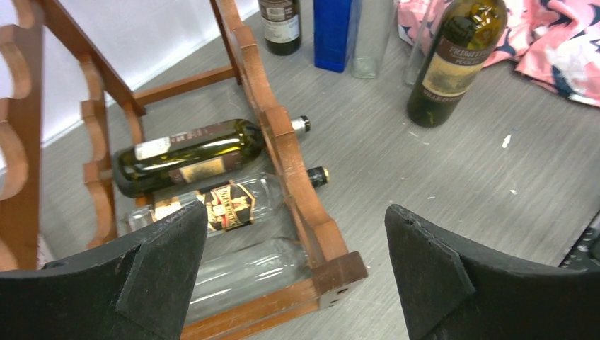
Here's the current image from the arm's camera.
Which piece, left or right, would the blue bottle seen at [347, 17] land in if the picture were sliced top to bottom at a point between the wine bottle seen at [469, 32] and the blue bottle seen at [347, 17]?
left

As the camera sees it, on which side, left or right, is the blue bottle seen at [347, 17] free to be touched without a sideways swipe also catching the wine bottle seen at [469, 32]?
left

